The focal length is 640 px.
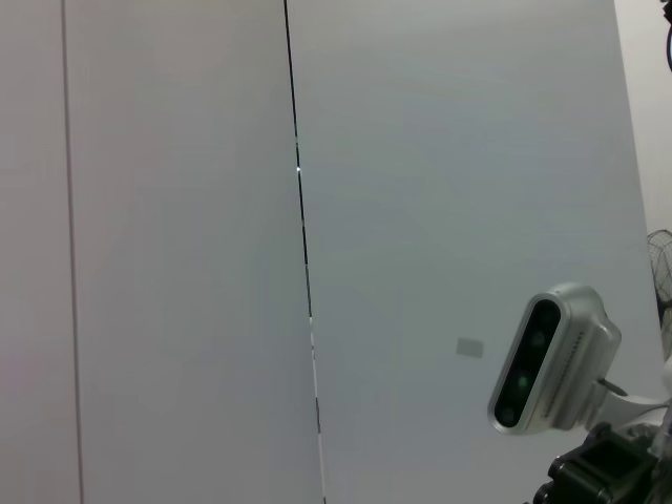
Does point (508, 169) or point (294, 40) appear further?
point (294, 40)

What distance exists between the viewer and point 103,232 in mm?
489

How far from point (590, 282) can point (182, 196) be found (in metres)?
0.454

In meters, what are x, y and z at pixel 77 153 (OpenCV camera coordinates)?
(-0.184, -0.074, 0.472)

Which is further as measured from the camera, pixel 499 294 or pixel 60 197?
pixel 499 294

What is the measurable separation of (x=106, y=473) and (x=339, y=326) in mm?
403

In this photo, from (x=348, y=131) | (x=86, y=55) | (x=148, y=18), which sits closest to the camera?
(x=86, y=55)

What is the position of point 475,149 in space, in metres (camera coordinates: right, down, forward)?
(0.177, -0.128, 0.776)

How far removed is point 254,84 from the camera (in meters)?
0.764

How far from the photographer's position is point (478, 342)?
759 millimetres

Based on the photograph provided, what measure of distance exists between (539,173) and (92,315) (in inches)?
20.43

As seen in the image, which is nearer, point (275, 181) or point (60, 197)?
point (60, 197)

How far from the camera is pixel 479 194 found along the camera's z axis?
2.528 ft

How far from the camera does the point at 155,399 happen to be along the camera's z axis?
0.526 meters

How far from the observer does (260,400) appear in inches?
27.25

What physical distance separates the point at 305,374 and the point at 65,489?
41.1 cm

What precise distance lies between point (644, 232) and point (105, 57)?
22.53 inches

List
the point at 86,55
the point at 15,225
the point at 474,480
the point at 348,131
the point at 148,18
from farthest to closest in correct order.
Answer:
the point at 348,131 → the point at 474,480 → the point at 148,18 → the point at 86,55 → the point at 15,225

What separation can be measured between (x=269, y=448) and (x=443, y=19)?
0.556m

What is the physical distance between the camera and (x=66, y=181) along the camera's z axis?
0.460m

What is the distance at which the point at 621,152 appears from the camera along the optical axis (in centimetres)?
71.8

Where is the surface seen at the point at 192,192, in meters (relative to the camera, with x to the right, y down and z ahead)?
(-0.130, -0.059, 0.611)

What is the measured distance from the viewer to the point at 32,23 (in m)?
0.445
